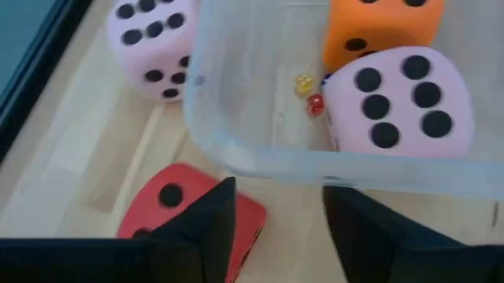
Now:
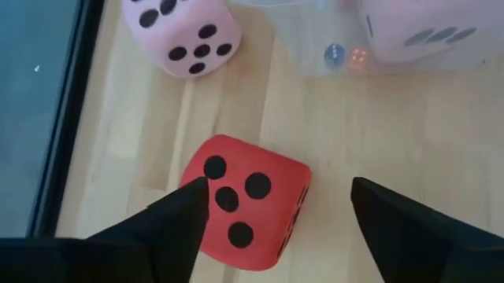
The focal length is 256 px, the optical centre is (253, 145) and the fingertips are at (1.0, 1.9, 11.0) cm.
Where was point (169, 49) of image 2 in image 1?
[146, 71]
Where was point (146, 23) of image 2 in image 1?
[128, 41]
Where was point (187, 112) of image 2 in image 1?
[151, 136]
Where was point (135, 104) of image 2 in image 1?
[95, 116]
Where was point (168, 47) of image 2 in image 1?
[146, 68]
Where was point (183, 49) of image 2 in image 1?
[160, 73]
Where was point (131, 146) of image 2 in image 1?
[81, 160]
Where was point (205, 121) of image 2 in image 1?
[168, 148]
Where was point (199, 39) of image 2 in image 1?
[178, 67]
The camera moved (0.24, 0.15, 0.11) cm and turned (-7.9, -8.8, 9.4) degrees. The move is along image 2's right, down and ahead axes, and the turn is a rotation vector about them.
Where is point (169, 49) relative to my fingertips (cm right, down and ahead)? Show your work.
In image 1: (146, 71)
Lens distortion: small
With the camera's turn undone = (146, 71) rotated by (7.9, 8.8, -9.4) degrees = (173, 52)
Shift in x = 173 - 169 = 4 px, too small to triangulate
Estimated depth ≈ 20.9 cm
Right of the camera = (x - centre x) · depth / focal length = (169 - 253) · 20.9 / 256 = -6.9 cm
Down from the camera = (y - centre y) · depth / focal length = (49 - 145) · 20.9 / 256 = -7.8 cm
From the fingertips = (right, down, depth) - fingertips = (-6.9, -7.8, 20.9) - (1.0, 1.9, 11.0) = (-7.9, -9.7, 9.9) cm
Between the fingers? no
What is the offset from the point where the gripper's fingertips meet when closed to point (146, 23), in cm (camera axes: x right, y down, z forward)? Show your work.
In image 1: (128, 41)
Lens distortion: small
With the camera's turn undone = (128, 41) rotated by (7.9, 8.8, -9.4) degrees = (150, 25)
Shift in x = 150 - 146 = 4 px, too small to triangulate
Estimated depth ≈ 20.4 cm
Right of the camera ≈ -8.7 cm
Down from the camera ≈ -9.9 cm
From the fingertips = (right, down, depth) - fingertips = (-8.7, -9.9, 20.4) - (1.0, 1.9, 11.0) = (-9.7, -11.8, 9.4) cm
Between the fingers? no
